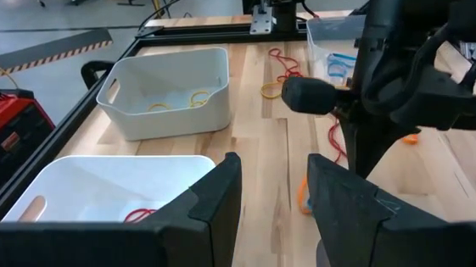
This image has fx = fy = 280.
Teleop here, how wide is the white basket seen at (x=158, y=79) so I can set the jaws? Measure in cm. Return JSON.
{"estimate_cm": 19.2}

